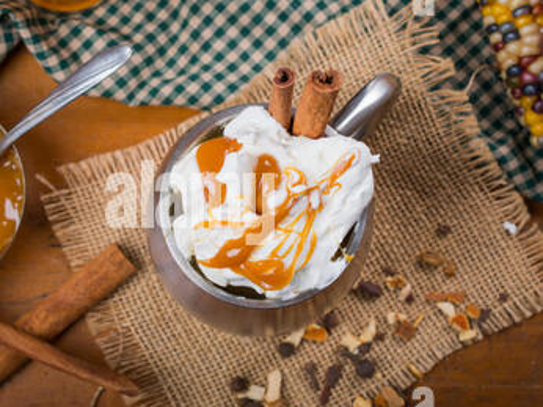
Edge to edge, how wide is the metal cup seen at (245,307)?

approx. 8.5 cm

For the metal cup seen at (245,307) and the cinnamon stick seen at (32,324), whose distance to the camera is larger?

the cinnamon stick

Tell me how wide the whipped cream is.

approx. 7.0 cm

